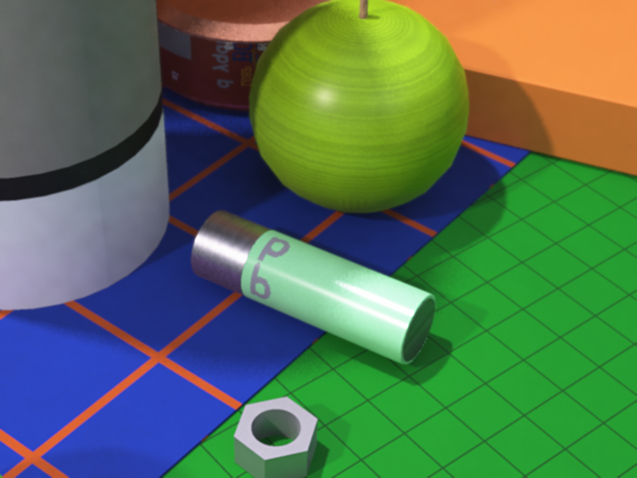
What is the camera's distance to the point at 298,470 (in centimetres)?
33.5

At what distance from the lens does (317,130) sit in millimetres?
381

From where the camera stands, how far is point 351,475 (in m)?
0.338

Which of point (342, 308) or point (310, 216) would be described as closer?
point (342, 308)

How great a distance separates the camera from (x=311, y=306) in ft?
1.202

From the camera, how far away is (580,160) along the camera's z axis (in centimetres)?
44.2

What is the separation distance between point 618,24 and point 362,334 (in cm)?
16.9

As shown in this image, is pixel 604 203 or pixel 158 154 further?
pixel 604 203

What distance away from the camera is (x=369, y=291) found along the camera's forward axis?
14.19 inches

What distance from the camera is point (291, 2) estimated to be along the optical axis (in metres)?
0.452

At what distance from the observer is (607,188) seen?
434 millimetres

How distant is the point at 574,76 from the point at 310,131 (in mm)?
104

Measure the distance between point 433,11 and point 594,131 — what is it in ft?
0.243

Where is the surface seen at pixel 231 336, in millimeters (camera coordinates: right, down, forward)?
(-25, 28, 375)

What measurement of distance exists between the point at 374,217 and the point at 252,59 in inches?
2.83

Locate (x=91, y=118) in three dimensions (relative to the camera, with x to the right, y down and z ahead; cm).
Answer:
(-6.1, -3.2, 35.2)

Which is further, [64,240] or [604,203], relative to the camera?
[604,203]

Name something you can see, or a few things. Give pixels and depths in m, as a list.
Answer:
- nut [275, 424]: 0.345 m
